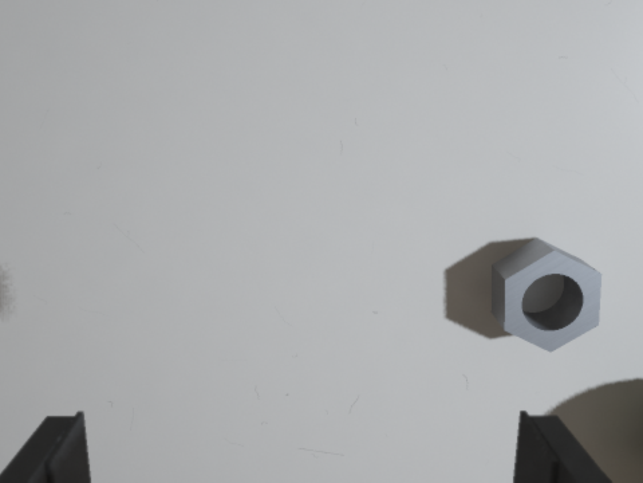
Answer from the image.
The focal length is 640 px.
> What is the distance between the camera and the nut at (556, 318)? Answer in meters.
The camera is 0.230 m from the nut at (556, 318).
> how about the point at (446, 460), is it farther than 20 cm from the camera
yes
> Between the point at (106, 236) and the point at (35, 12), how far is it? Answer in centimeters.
Straight line: 7.9 cm.
